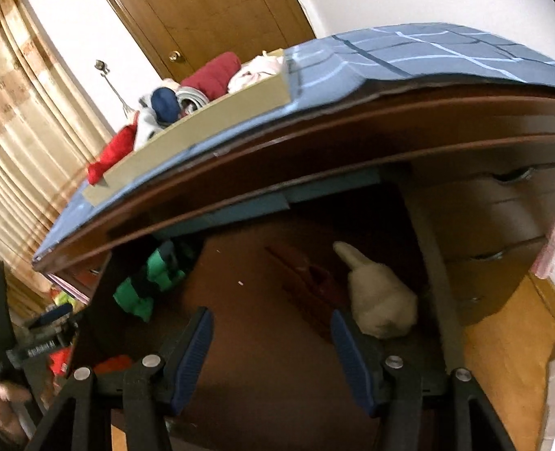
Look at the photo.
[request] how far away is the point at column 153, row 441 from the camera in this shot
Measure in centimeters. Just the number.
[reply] 3.7
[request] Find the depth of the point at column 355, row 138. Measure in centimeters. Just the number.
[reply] 16.4
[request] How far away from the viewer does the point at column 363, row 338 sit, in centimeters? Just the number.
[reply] 8.5
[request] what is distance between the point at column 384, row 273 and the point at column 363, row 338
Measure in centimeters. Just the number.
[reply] 12.0
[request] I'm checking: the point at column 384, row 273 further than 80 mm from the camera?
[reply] Yes
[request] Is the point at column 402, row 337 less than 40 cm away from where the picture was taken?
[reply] Yes
